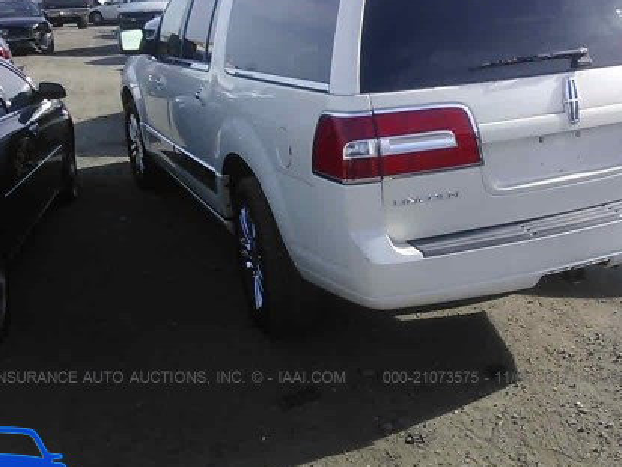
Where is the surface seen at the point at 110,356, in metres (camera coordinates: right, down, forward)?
(-1.02, 0.62, 4.14)

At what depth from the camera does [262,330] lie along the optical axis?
4211 mm

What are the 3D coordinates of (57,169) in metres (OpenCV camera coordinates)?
(-1.96, -0.50, 6.28)

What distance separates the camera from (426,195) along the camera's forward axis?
3075 millimetres

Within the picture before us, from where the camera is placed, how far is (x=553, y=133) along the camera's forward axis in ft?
10.5

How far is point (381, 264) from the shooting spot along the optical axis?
3.05m

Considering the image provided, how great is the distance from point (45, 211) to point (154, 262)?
45.7 inches

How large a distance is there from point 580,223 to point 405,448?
47.1 inches

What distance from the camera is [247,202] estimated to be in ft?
13.2

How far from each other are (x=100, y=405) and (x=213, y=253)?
1.98m

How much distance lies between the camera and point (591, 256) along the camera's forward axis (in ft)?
10.9

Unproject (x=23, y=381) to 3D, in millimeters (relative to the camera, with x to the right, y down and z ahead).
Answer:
(-1377, 710, 3935)

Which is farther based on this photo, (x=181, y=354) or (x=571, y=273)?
(x=181, y=354)

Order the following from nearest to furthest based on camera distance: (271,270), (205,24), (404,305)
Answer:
(404,305) < (271,270) < (205,24)

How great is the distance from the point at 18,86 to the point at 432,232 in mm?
3892

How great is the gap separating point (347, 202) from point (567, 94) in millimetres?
1040

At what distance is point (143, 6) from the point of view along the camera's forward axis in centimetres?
1965

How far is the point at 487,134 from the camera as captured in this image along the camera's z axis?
10.1ft

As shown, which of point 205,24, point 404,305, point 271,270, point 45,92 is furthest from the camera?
point 45,92

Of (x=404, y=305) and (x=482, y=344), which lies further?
(x=482, y=344)

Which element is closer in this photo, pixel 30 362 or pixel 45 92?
pixel 30 362

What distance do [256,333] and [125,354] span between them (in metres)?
0.68

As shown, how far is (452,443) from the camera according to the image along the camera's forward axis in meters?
3.22
